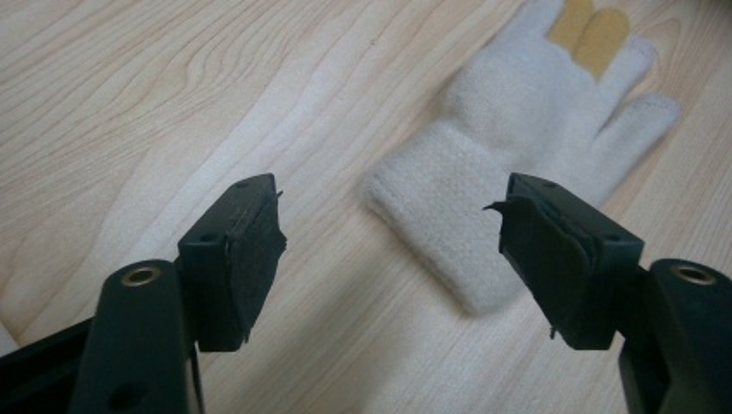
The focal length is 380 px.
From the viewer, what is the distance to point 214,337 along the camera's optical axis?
76 millimetres

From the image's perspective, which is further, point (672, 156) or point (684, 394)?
point (672, 156)

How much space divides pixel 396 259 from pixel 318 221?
1.42 inches

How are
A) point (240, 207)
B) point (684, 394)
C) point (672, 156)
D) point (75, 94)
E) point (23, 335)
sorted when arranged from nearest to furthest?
point (684, 394)
point (240, 207)
point (23, 335)
point (75, 94)
point (672, 156)

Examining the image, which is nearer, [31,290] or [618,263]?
[618,263]

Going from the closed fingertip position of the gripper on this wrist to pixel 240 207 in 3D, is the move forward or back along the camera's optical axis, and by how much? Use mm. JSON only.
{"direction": "back", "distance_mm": 27}

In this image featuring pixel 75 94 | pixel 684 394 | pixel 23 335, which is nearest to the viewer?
pixel 684 394

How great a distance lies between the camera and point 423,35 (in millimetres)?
205

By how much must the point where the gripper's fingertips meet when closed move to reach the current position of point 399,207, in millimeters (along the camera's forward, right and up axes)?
(36, 3, 6)

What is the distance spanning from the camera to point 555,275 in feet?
0.265

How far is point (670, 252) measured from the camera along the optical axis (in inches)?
7.03

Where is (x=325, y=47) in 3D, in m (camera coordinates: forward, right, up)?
(0.191, -0.020, 0.082)

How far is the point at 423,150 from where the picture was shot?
15.6 cm

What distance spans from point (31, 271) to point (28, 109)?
0.234 ft

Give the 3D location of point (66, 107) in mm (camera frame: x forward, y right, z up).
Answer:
(159, -128, 42)

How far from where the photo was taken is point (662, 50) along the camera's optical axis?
23.0 centimetres

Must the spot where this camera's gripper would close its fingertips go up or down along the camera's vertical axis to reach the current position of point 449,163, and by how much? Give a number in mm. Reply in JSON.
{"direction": "up", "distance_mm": 24}

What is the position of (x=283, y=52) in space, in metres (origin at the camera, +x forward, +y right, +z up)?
(0.186, -0.040, 0.077)

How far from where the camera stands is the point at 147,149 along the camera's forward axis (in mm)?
157

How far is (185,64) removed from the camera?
17.6 centimetres

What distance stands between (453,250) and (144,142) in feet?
0.446

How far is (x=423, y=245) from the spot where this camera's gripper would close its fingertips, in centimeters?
3.7

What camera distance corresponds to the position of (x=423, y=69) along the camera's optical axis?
19.5 centimetres

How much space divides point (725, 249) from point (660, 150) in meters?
0.057

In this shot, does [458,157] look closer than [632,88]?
Yes

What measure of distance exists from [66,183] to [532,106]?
0.195m

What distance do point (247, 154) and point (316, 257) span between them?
0.181 feet
